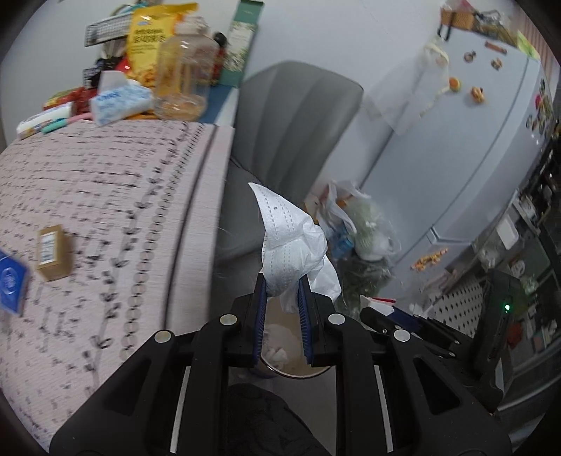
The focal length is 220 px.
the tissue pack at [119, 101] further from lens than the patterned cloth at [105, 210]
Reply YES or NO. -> YES
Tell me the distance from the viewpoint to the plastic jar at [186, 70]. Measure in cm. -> 30.0 centimeters
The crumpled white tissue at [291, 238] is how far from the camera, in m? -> 0.128 meters
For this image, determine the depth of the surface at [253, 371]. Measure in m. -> 0.708 meters
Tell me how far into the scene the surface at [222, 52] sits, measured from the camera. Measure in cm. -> 51.6 centimeters
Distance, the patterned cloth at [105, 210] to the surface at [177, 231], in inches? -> 3.9 inches
